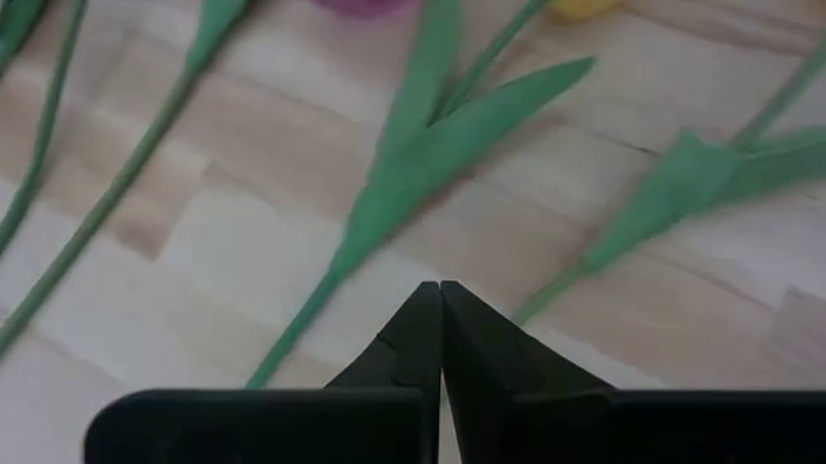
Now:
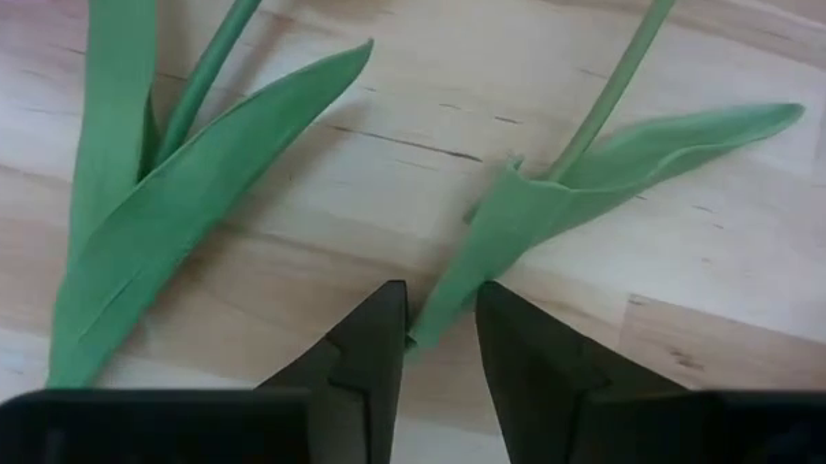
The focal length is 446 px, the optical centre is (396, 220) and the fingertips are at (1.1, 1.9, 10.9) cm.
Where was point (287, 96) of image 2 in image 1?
[532, 85]
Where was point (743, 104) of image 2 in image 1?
out of view
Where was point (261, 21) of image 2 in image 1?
[511, 45]
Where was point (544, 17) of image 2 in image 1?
[728, 55]
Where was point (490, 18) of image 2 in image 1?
[681, 56]
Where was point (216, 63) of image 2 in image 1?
[482, 67]
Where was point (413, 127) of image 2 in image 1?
[611, 126]
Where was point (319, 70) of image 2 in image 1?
[554, 70]
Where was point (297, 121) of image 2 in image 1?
[533, 104]
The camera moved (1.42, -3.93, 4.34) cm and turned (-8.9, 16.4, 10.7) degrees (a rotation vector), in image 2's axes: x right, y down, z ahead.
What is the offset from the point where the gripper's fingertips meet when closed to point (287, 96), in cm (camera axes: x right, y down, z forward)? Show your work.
In image 1: (532, 85)
Lens distortion: small
Corrected for the turn = (532, 85) rotated by (8.9, -16.4, -10.7) degrees = (371, 0)
Shift in y = 0 - 96 = -96 px
Pixels from centre = 0 - 220 = -220 px
Depth = (focal length * move down - pixels from centre * move ahead) / shift = (446 * (-3.93) - (-220) * 4.34) / (-96) = (-1752.78 - (-954.8)) / (-96) = -797.98 / (-96) = 8.3 cm
Right of the camera = (x - centre x) * depth / focal length = (287 - 396) * 8.3 / 446 = -2.0 cm
Down from the camera = (y - centre y) * depth / focal length = (96 - 220) * 8.3 / 446 = -2.3 cm
From the fingertips = (right, down, depth) - fingertips = (-2.0, -2.3, 8.3) - (1.1, 1.9, 10.9) = (-3.1, -4.2, -2.6) cm
Between the fingers? no
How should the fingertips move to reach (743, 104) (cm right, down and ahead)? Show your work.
In image 1: out of view, so can't triangulate
Depth ≈ 11.3 cm
Right of the camera = (x - centre x) * depth / focal length = (743 - 396) * 11.3 / 446 = 8.8 cm
Down from the camera = (y - centre y) * depth / focal length = (104 - 220) * 11.3 / 446 = -2.9 cm
From the fingertips = (right, down, depth) - fingertips = (8.8, -2.9, 11.3) - (1.1, 1.9, 10.9) = (7.7, -4.8, 0.4) cm
Between the fingers? no
